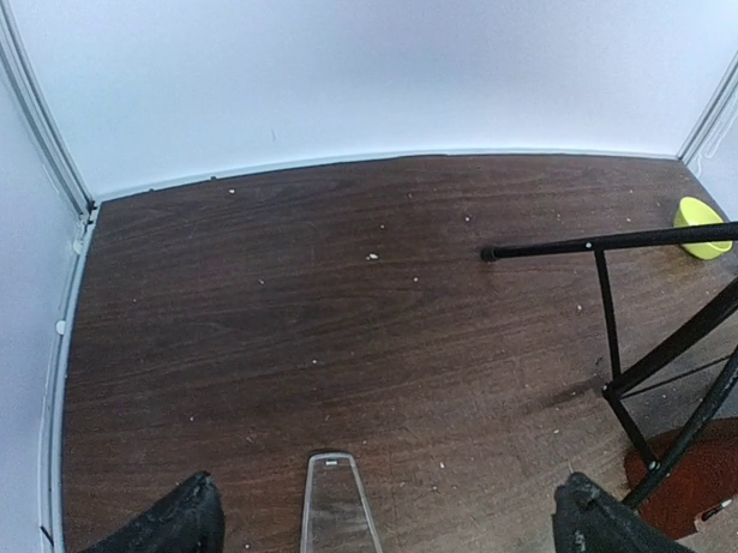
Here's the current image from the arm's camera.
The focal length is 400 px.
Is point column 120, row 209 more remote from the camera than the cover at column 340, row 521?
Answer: Yes
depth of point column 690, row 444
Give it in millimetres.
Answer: 187 millimetres
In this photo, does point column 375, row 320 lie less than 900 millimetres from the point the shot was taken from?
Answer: Yes
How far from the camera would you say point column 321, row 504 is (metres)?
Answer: 0.299 metres
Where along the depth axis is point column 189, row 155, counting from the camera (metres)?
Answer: 0.512 metres
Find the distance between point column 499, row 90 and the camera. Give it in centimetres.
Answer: 53.2 centimetres
